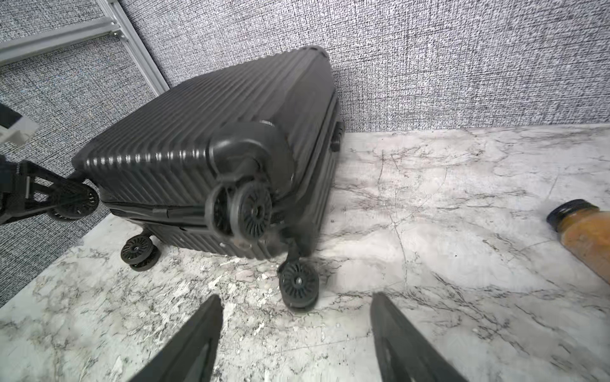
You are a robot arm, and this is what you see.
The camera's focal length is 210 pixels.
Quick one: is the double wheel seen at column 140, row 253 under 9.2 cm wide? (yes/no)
Yes
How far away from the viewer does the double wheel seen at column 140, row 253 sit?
Roughly 15.8 in
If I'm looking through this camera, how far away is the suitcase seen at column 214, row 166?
Roughly 8.6 in
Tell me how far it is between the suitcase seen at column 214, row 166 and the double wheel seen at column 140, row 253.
Roughly 12.2 in
